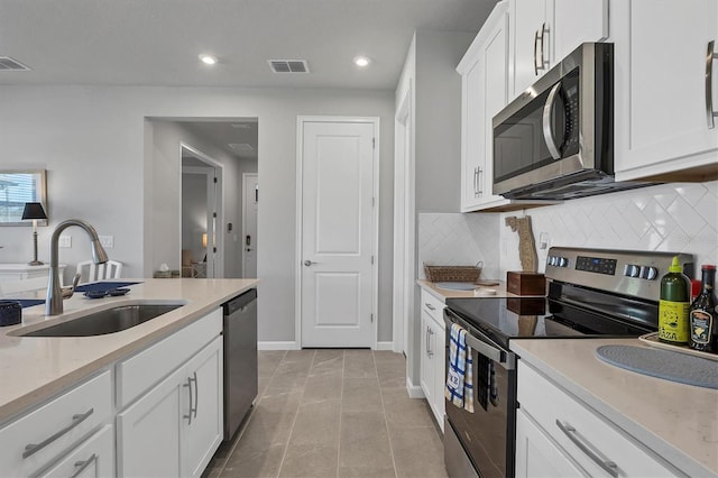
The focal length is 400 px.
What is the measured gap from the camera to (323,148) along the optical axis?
4.00 metres

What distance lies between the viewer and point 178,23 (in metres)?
2.78

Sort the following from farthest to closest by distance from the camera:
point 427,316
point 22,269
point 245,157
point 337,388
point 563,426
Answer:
point 245,157, point 22,269, point 337,388, point 427,316, point 563,426

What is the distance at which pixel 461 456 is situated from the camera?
1.65 m

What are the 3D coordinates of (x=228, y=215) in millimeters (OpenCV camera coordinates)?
(-2127, -374, 6465)

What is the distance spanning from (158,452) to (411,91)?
2.71 m

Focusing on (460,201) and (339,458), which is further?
(460,201)

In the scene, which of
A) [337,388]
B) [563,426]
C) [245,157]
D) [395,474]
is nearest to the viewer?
[563,426]

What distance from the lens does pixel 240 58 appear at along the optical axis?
333cm

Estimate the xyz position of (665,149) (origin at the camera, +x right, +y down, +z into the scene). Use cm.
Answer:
(78, -23, 101)

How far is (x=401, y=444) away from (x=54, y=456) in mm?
1785

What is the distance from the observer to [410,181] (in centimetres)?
301

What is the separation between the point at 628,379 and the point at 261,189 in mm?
3596

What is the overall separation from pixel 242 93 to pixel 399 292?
2.51 metres

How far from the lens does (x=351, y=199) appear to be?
13.2 feet

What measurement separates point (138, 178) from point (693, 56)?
14.0ft

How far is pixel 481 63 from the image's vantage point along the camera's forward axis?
238cm

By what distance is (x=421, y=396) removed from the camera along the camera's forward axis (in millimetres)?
2875

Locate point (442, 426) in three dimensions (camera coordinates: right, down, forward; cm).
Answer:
(46, 103, 217)

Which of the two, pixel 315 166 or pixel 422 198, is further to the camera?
pixel 315 166

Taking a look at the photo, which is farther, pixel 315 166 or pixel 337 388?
pixel 315 166

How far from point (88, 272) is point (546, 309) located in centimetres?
417

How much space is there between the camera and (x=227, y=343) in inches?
82.8
